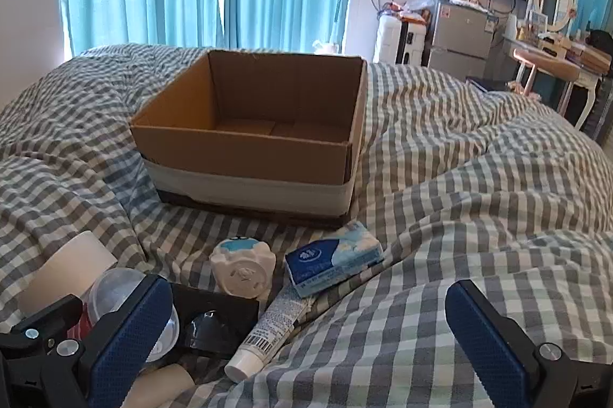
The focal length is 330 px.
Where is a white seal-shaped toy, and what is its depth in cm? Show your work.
Position in the image: (243, 263)
Edges: (210, 260), (272, 272)
Apparent size = sqrt((272 - 210)^2 + (272 - 260)^2) = 63 px
Real size ≈ 5.0 cm
Depth = focal length * real size / apparent size = 330 * 5.0 / 63 = 26.2 cm
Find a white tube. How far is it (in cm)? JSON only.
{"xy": [267, 337], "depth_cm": 20.0}
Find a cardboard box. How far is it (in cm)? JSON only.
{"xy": [219, 108], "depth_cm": 46.6}
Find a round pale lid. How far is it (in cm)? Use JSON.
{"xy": [243, 363], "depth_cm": 17.6}
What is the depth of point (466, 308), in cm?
8.7
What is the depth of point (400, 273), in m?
0.224
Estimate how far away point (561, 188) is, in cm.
29.1
